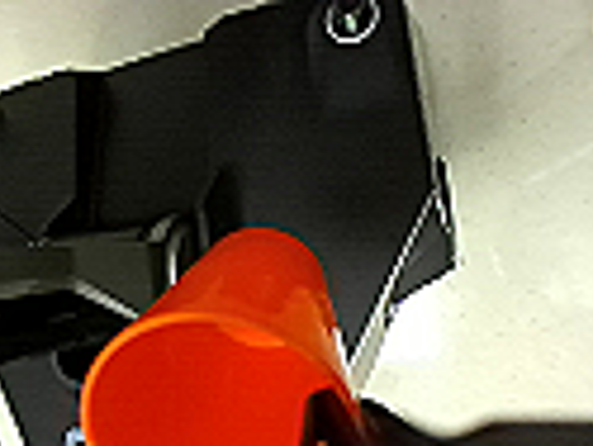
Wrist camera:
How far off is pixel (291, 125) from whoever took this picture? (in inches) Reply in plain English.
In this image, the depth of pixel (291, 125) is roughly 17.7 in.
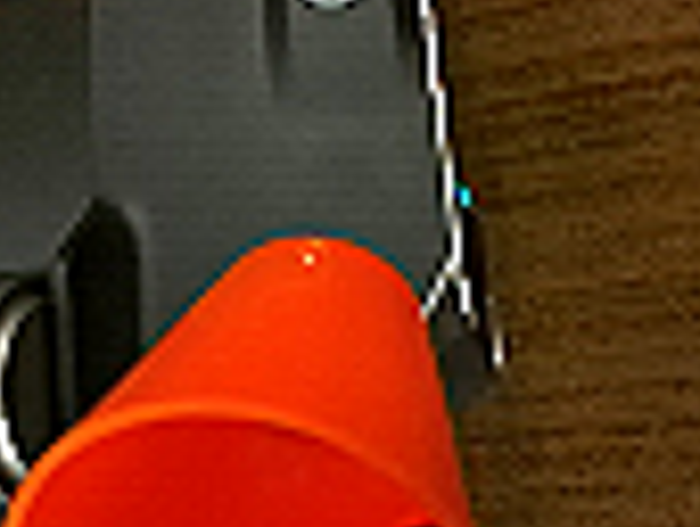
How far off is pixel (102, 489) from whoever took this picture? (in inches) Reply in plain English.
In this image, the depth of pixel (102, 489) is roughly 6.0 in.
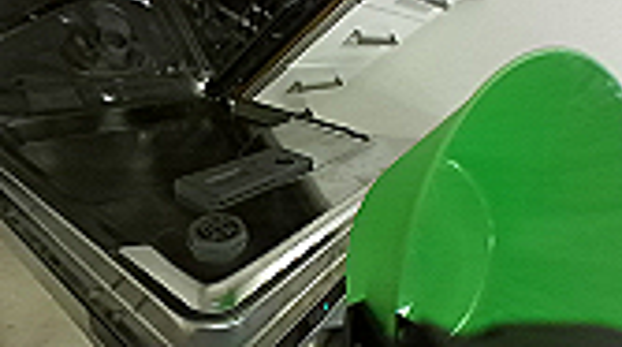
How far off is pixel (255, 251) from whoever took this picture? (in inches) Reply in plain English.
In this image, the depth of pixel (255, 251) is roughly 12.0 in.
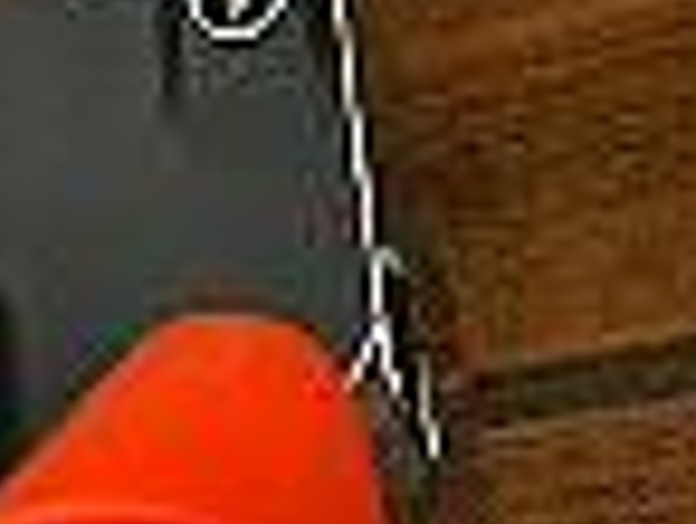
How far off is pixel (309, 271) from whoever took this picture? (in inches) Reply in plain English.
In this image, the depth of pixel (309, 271) is roughly 17.2 in.
